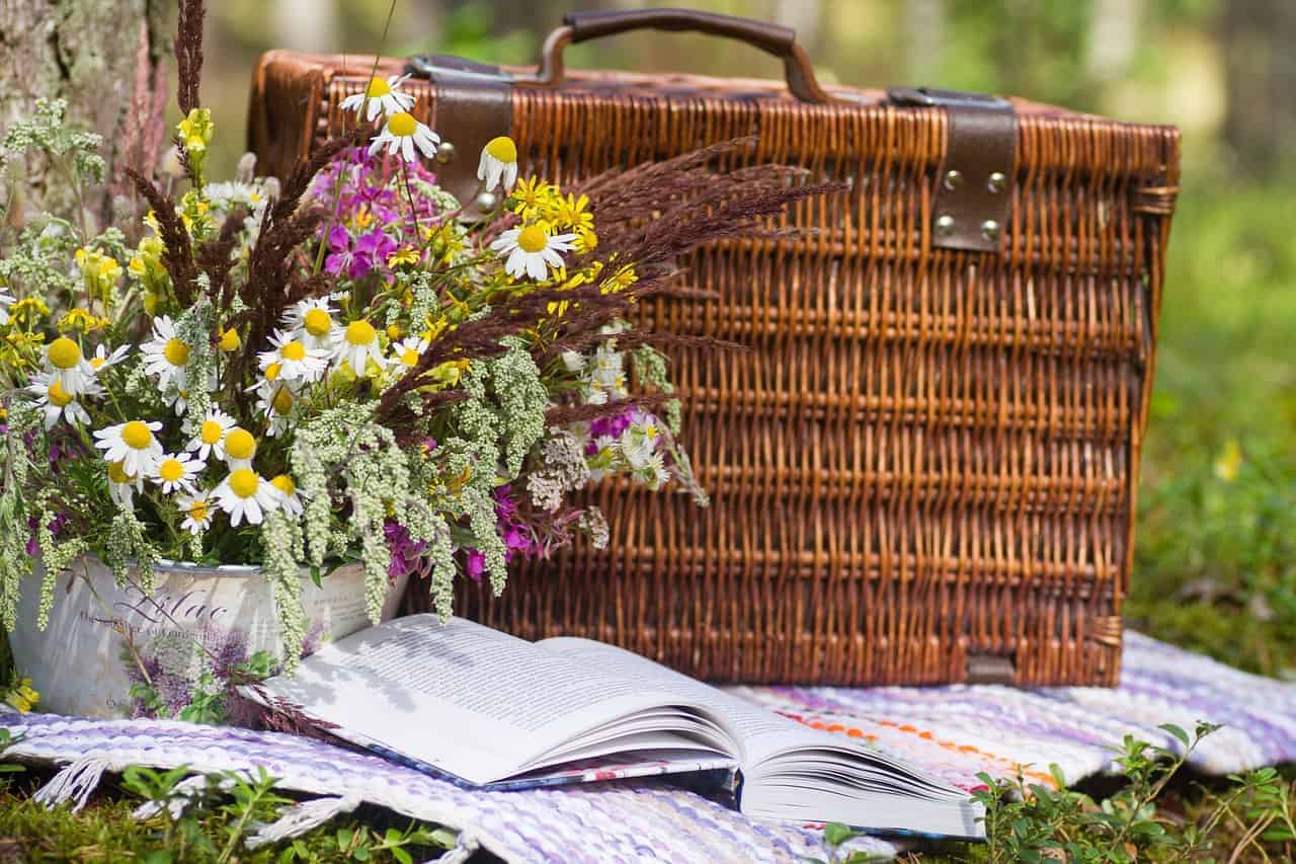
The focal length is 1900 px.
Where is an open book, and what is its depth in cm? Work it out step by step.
Location: (596, 724)
Edges: (264, 683), (980, 812)
Size in pixels = sqrt((980 - 264)^2 + (812 - 683)^2) = 728 px
Physical size: about 27.0 cm
Distance = focal length * physical size / size in pixels = 1900 * 27.0 / 728 = 70.5 cm
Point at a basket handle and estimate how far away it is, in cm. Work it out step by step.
Location: (680, 22)
Edges: (551, 32), (805, 54)
Size in pixels = sqrt((805 - 551)^2 + (54 - 32)^2) = 255 px
Physical size: about 11.6 cm
Distance = focal length * physical size / size in pixels = 1900 * 11.6 / 255 = 86.4 cm
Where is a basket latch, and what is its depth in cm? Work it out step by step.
Location: (970, 166)
Edges: (961, 92), (981, 250)
Size in pixels = sqrt((981 - 961)^2 + (250 - 92)^2) = 159 px
Physical size: about 7.1 cm
Distance = focal length * physical size / size in pixels = 1900 * 7.1 / 159 = 84.8 cm
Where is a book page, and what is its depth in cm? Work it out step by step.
Location: (461, 697)
Edges: (266, 682), (694, 724)
Size in pixels = sqrt((694 - 266)^2 + (724 - 682)^2) = 430 px
Physical size: about 15.8 cm
Distance = focal length * physical size / size in pixels = 1900 * 15.8 / 430 = 69.8 cm
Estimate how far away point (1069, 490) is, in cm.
87.0
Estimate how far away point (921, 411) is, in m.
0.860
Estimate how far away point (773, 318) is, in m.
0.845
